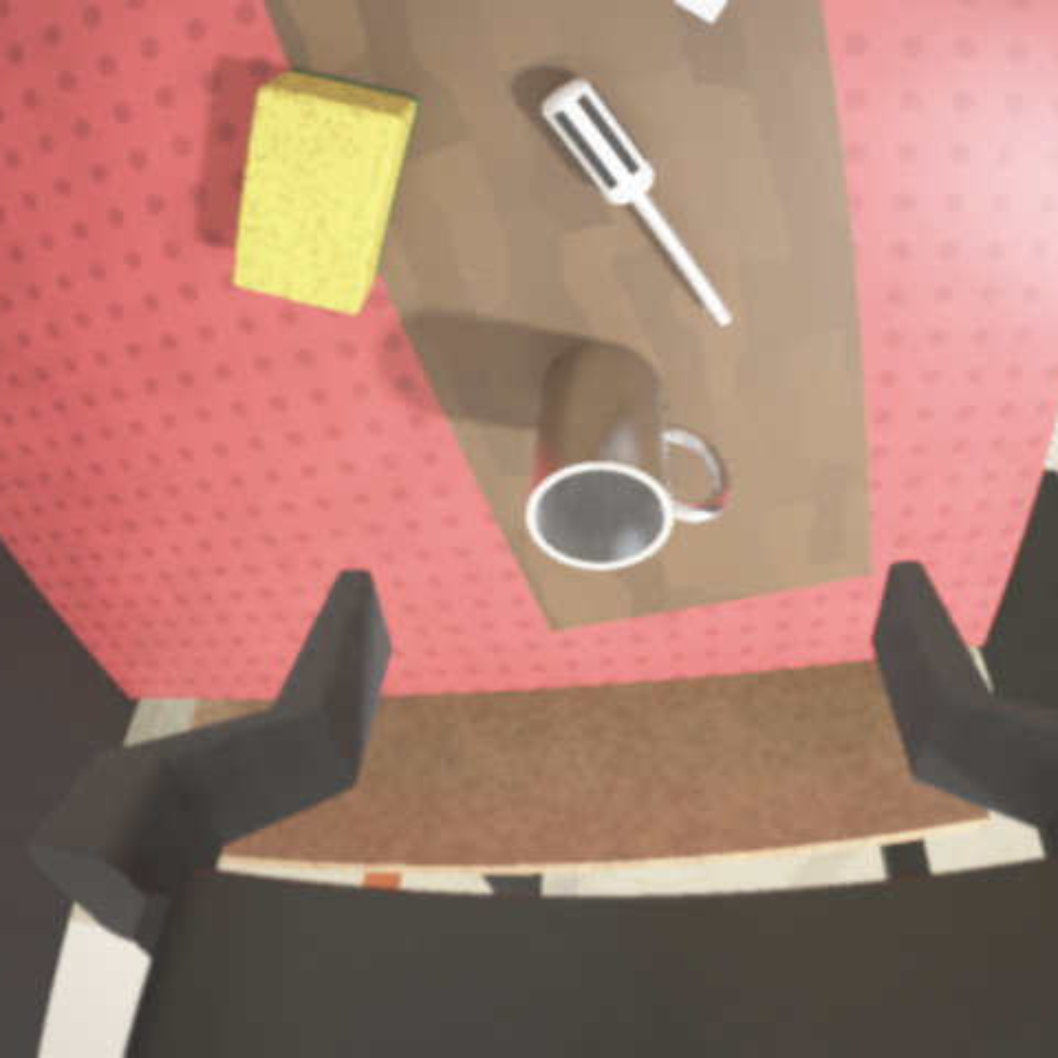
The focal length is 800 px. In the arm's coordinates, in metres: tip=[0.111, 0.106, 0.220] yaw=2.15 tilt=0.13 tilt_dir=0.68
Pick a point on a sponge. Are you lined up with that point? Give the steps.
Sponge: at (320, 188)
Spot straight below the gripper: (614, 70)
Offset right in the picture ~ -0.129 m
Offset up in the picture ~ -0.033 m
Picture right, in the arm's axes = (cos(yaw), sin(yaw)) = (cos(2.15), sin(2.15)) = (-0.547, 0.837)
Picture up, in the arm's axes = (-sin(yaw), cos(yaw)) = (-0.837, -0.547)
Move = offset right * picture right + offset up * picture up = -0.129 * (-0.547, 0.837) + (-0.033) * (-0.837, -0.547) = (0.098, -0.090) m
New position = tip + move = (0.111, 0.106) + (0.098, -0.090) = (0.209, 0.016) m
Length of the move = sqrt(0.098**2 + (-0.090)**2) = 0.133 m
Lined up (within 0.02 m)? 0.133 >= 0.02, so no
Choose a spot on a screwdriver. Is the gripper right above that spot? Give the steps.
Screwdriver: at (620, 170)
Spot straight below the gripper: (614, 70)
Offset right in the picture ~ 0.001 m
Offset up in the picture ~ -0.041 m
Picture right, in the arm's axes = (cos(yaw), sin(yaw)) = (cos(2.15), sin(2.15)) = (-0.547, 0.837)
Picture up, in the arm's axes = (-sin(yaw), cos(yaw)) = (-0.837, -0.547)
Move = offset right * picture right + offset up * picture up = 0.001 * (-0.547, 0.837) + (-0.041) * (-0.837, -0.547) = (0.034, 0.023) m
New position = tip + move = (0.111, 0.106) + (0.034, 0.023) = (0.145, 0.129) m
Length of the move = sqrt(0.034**2 + 0.023**2) = 0.041 m
Lined up (within 0.02 m)? 0.041 >= 0.02, so no
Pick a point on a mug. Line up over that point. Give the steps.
Mug: at (620, 433)
Spot straight below the gripper: (614, 70)
Offset right in the picture ~ -0.001 m
Offset up in the picture ~ -0.146 m
Picture right, in the arm's axes = (cos(yaw), sin(yaw)) = (cos(2.15), sin(2.15)) = (-0.547, 0.837)
Picture up, in the arm's axes = (-sin(yaw), cos(yaw)) = (-0.837, -0.547)
Move = offset right * picture right + offset up * picture up = -0.001 * (-0.547, 0.837) + (-0.146) * (-0.837, -0.547) = (0.123, 0.079) m
New position = tip + move = (0.111, 0.106) + (0.123, 0.079) = (0.234, 0.185) m
Length of the move = sqrt(0.123**2 + 0.079**2) = 0.146 m
Lined up before moving (within 0.02 m)? 0.146 >= 0.02, so no
